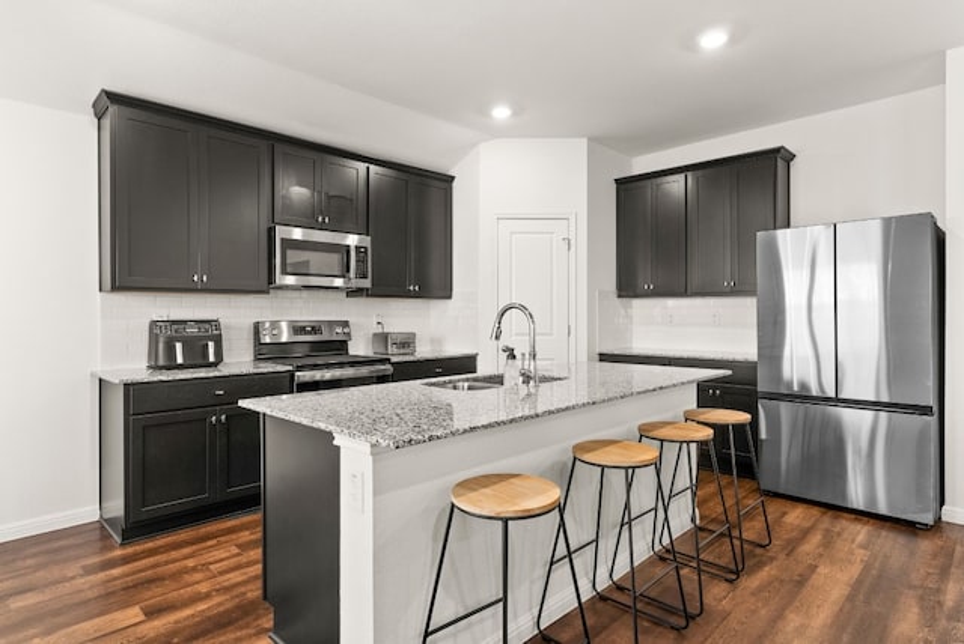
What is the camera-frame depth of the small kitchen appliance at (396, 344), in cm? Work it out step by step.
Edges: (372, 343), (416, 343)
True span parallel to the image plane ≈ 37.6 cm
Span in pixels = 416 − 372 = 44 px
Focal length ≈ 570 px
Depth = focal length × true span / span in pixels = 570 × 37.6 / 44 = 487.1 cm
